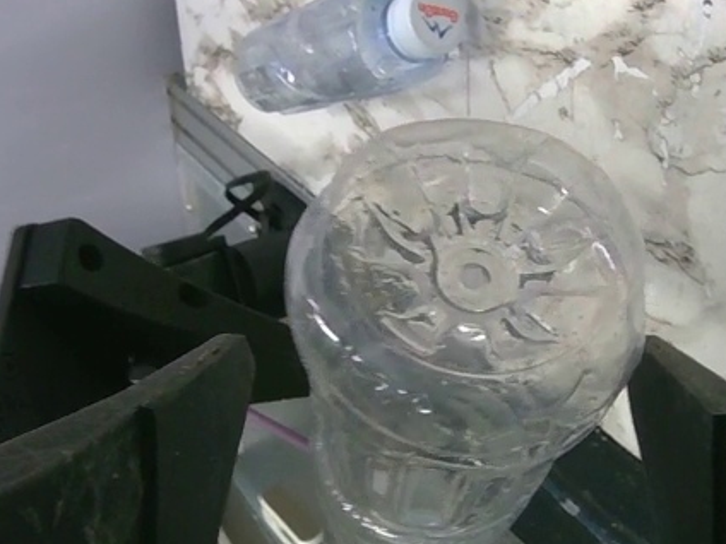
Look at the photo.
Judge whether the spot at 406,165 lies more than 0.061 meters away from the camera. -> Yes
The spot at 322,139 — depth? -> About 51.4 centimeters
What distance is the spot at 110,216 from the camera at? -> About 78.7 centimeters
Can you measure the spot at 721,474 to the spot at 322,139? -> About 44.6 centimeters
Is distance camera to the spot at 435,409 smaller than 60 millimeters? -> No
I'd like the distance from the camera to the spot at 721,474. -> About 8.9 centimeters
